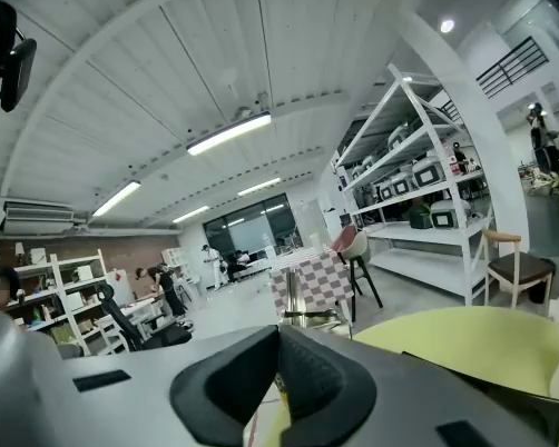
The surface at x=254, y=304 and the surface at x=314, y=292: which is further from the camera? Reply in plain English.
Looks like the surface at x=254, y=304.
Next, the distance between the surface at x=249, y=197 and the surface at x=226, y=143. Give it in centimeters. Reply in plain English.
approx 243 cm
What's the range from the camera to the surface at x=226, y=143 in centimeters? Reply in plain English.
Looks like 304 cm.
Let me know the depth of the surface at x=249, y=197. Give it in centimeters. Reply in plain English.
It's roughly 536 cm from the lens.
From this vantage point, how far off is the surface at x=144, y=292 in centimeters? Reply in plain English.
372 cm, roughly.
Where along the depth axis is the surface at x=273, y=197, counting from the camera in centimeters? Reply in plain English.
Roughly 551 cm from the viewpoint.
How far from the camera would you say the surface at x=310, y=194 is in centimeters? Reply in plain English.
About 546 cm.
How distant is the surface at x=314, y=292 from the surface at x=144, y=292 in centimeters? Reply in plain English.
It's about 491 cm.
